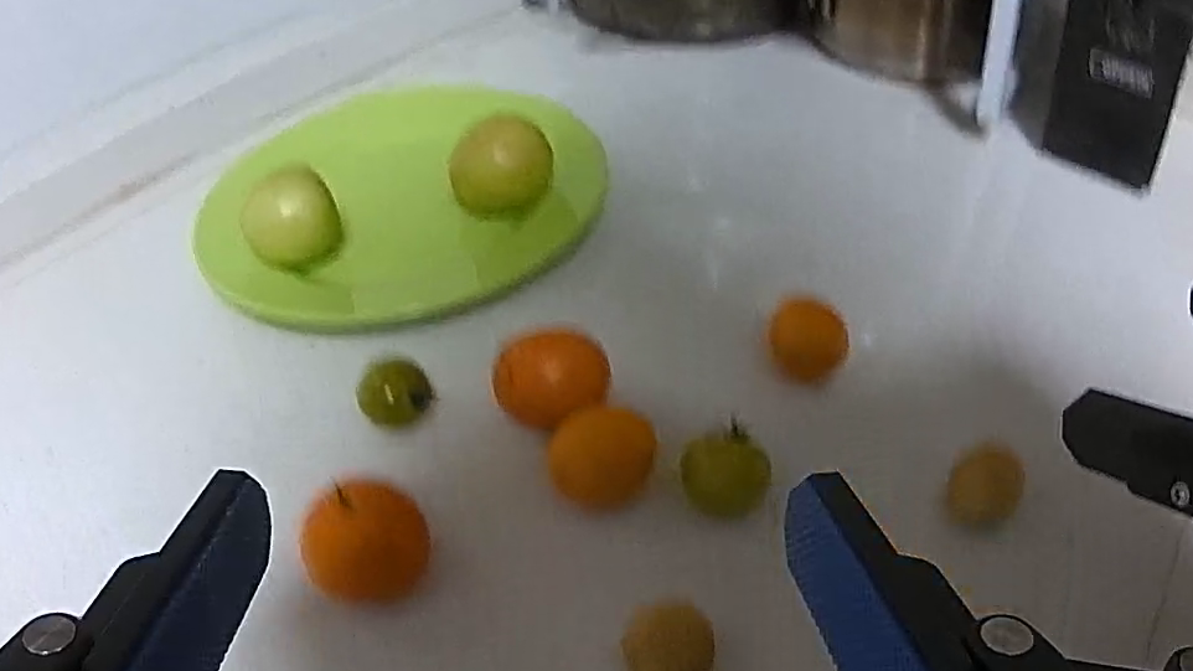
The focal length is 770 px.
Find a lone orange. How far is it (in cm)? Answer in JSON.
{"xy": [806, 337], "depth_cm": 27.4}
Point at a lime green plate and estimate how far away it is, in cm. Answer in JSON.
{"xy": [401, 292], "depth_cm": 33.9}
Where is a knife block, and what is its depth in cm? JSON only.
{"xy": [1132, 19], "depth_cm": 32.1}
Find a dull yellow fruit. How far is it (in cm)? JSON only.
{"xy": [667, 648], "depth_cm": 19.0}
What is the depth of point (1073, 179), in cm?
38.2
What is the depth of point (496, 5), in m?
0.63
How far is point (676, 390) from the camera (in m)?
0.29
